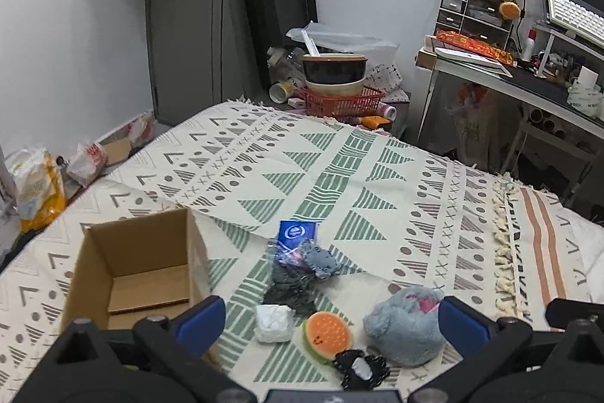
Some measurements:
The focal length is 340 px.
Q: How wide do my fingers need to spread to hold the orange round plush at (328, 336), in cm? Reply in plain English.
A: The width of the orange round plush at (328, 336) is 4.8 cm.
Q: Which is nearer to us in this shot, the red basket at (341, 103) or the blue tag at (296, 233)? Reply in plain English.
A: The red basket at (341, 103) and the blue tag at (296, 233) differ in depth, and the closer of them is the blue tag.
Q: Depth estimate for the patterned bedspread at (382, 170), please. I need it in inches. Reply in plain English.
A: From the lens, the patterned bedspread at (382, 170) is about 25.3 in away.
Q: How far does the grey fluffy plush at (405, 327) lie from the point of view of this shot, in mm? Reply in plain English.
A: In camera coordinates, the grey fluffy plush at (405, 327) has a depth of 337 mm.
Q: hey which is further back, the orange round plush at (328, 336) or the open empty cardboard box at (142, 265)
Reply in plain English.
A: Seen from the camera, of the orange round plush at (328, 336) and the open empty cardboard box at (142, 265) the further one is the open empty cardboard box.
